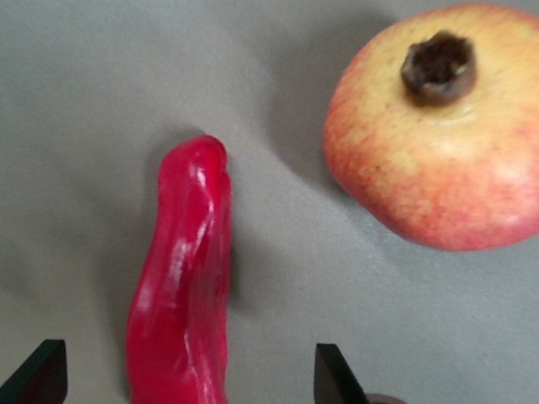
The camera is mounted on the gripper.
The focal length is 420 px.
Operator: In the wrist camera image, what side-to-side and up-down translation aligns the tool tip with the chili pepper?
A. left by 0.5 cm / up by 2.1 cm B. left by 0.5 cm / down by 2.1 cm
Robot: A.
